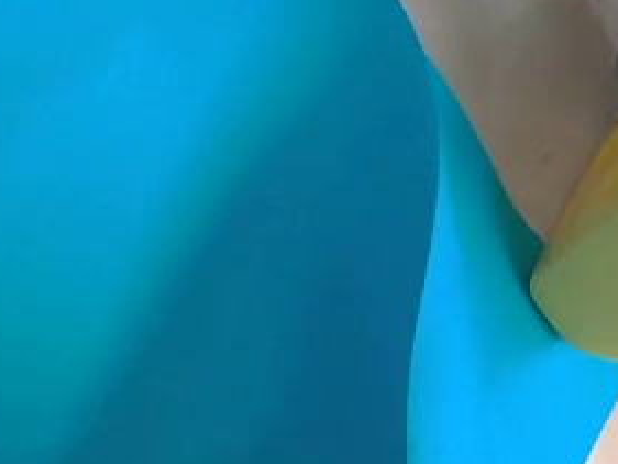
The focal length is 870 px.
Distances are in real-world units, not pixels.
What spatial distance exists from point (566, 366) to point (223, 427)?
2.36 inches

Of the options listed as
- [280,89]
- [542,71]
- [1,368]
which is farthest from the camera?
[542,71]

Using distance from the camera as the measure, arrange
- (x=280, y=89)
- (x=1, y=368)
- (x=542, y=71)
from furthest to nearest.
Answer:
(x=542, y=71), (x=280, y=89), (x=1, y=368)

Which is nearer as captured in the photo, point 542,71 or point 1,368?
point 1,368

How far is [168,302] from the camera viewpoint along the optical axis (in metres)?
0.116

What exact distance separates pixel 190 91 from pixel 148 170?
13mm

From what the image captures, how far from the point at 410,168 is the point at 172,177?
37 millimetres

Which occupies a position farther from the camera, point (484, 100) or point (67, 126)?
point (484, 100)

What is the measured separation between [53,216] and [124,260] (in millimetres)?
10

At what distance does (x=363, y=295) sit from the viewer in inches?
5.01

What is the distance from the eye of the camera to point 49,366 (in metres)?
0.108

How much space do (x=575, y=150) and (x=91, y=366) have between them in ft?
0.301

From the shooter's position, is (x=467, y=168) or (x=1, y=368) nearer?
(x=1, y=368)

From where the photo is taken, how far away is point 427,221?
0.437 feet

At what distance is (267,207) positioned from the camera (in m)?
0.123

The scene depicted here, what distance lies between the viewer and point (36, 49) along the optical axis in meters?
0.113

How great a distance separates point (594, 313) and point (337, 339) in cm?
3.8

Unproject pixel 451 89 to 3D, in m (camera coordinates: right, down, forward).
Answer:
(0.024, -0.024, 0.143)

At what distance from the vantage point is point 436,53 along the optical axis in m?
0.142

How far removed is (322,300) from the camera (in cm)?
12.5

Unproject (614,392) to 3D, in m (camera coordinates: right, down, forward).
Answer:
(0.053, 0.028, 0.146)

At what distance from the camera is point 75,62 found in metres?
0.115

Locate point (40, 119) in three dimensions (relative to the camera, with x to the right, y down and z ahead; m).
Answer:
(-0.033, -0.014, 0.112)
